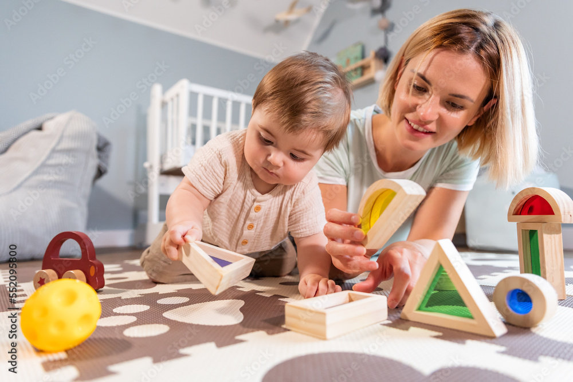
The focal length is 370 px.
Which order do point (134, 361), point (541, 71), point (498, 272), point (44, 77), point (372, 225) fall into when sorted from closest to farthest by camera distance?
point (134, 361)
point (372, 225)
point (498, 272)
point (541, 71)
point (44, 77)

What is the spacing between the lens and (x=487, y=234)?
66.2 inches

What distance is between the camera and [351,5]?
2439mm

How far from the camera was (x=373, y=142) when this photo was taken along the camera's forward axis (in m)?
1.02

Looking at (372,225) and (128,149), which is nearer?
(372,225)

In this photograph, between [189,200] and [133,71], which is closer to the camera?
[189,200]

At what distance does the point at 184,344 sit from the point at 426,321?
33cm

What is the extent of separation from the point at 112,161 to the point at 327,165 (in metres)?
1.77

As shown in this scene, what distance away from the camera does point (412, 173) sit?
3.23 feet

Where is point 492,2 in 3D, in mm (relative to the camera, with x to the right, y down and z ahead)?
(1009, -926, 1792)

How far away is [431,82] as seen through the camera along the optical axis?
2.44 ft

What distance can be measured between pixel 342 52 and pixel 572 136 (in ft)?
4.81

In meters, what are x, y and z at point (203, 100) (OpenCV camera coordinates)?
(-0.57, -0.62, 2.52)

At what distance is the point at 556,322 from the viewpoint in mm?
525

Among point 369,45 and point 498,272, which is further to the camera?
point 369,45

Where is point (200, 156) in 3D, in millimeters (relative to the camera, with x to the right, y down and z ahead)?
(-179, -72, 758)

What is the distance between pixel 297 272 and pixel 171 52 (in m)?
1.96

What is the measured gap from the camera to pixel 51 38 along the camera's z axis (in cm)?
208

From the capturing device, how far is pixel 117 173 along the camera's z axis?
89.8 inches

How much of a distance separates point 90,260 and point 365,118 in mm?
775

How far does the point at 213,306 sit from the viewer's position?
60cm

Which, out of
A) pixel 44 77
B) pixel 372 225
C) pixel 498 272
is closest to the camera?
pixel 372 225

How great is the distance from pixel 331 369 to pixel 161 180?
194 cm
